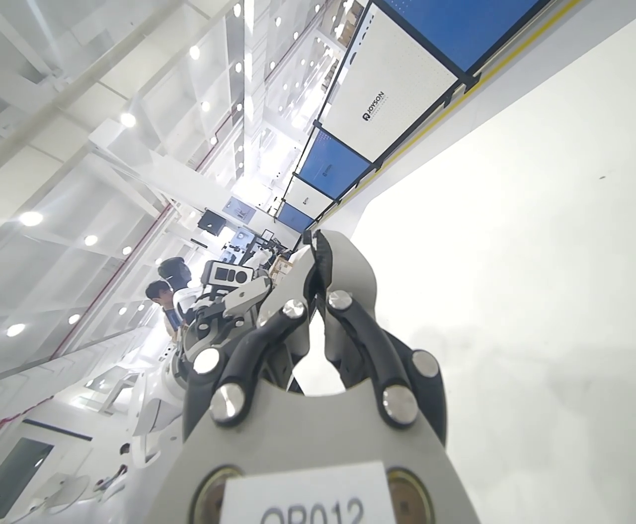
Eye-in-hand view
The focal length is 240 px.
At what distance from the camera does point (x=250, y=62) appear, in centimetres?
About 558.3 centimetres.

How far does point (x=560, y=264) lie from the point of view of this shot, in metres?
That's 0.197 metres.

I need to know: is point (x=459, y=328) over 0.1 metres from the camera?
yes

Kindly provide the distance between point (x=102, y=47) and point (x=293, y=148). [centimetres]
Roughly 413.5 centimetres in a straight line.

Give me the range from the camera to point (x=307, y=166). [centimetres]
Estimated at 382.1 centimetres.

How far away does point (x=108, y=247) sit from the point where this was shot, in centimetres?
I'd estimate 546.0 centimetres.

